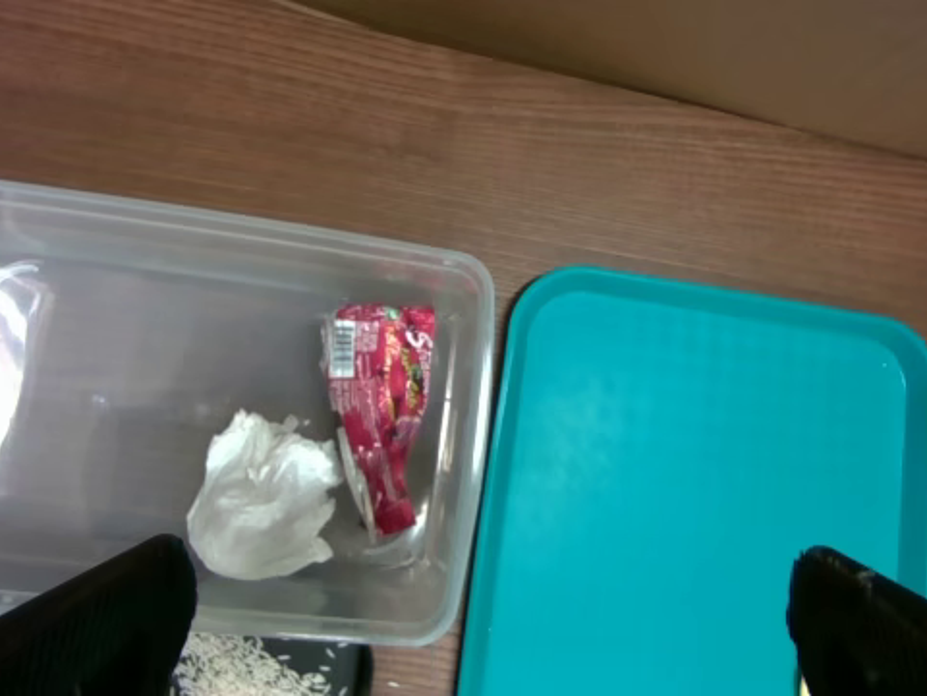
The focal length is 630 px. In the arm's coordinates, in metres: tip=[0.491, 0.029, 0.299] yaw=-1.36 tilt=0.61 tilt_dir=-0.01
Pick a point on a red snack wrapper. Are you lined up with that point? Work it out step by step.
Red snack wrapper: at (379, 337)
Where the gripper would land if it went straight down: (419, 470)
Error right in the image ≈ -0.026 m
Error up in the image ≈ 0.078 m
Image right, in the arm's axes = (cos(yaw), sin(yaw)) = (cos(-1.36), sin(-1.36)) = (0.209, -0.978)
Image up, in the arm's axes = (-sin(yaw), cos(yaw)) = (0.978, 0.209)
Move = error right × image right + error up × image up = -0.026 × (0.209, -0.978) + 0.078 × (0.978, 0.209) = (0.071, 0.042) m
New position = tip + move = (0.491, 0.029) + (0.071, 0.042) = (0.562, 0.071) m
Distance to move = √(0.071² + 0.042²) = 0.082 m
Lined up (within 0.02 m)? 0.082 ≥ 0.02, so no
